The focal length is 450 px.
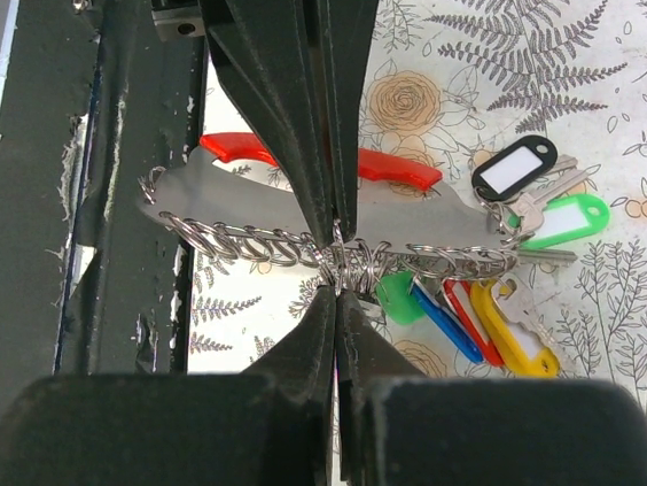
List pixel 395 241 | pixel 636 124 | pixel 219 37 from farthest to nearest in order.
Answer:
pixel 636 124, pixel 395 241, pixel 219 37

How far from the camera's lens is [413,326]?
212mm

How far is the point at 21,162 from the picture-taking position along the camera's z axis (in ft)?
0.855

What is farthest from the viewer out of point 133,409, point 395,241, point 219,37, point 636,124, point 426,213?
point 636,124

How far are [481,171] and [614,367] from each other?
10.9 cm

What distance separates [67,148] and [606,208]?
0.950 ft

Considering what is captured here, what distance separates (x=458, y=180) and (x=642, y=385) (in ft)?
0.409

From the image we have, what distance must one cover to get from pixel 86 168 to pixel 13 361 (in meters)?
0.108

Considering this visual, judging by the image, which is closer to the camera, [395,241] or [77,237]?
[395,241]

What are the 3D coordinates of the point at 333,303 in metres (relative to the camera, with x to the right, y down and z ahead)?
(0.003, 0.017, 0.128)

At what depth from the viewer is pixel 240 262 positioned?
0.232 metres

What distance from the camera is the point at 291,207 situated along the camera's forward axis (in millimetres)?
170

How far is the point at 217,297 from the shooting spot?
0.229 metres

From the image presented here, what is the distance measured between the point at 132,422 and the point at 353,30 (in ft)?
0.364

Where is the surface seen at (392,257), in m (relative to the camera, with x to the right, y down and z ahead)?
(0.025, 0.005, 0.164)

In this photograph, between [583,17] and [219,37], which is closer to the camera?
[219,37]

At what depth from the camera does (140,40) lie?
0.903 feet

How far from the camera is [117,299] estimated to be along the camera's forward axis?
235 millimetres

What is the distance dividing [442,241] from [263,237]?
70 millimetres

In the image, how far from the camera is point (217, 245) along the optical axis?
152 millimetres

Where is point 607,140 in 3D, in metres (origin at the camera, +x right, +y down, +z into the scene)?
(0.145, -0.052, 0.222)

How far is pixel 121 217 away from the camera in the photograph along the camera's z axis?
0.811 feet

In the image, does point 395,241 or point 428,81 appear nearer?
point 395,241
